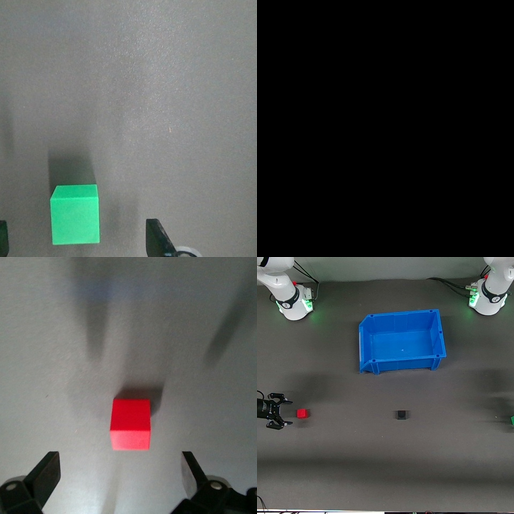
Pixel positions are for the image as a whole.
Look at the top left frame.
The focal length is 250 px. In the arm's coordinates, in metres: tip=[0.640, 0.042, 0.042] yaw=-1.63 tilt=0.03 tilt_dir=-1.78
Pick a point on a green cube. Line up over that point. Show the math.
Green cube: pixel (75, 214)
Spot straight below the gripper: (78, 229)
Offset right in the picture ≈ -0.002 m
Offset up in the picture ≈ 0.011 m
Picture right, in the arm's axes = (cos(yaw), sin(yaw)) = (cos(-1.63), sin(-1.63)) = (-0.059, -0.998)
Picture up, in the arm's axes = (-sin(yaw), cos(yaw)) = (0.998, -0.059)
Move = offset right × picture right + offset up × picture up = -0.002 × (-0.059, -0.998) + 0.011 × (0.998, -0.059) = (0.011, 0.001) m
New position = tip + move = (0.640, 0.042) + (0.011, 0.001) = (0.651, 0.043) m
Distance to move = √(0.011² + 0.001²) = 0.011 m
Lined up before moving (within 0.02 m)? 0.011 < 0.02, so yes
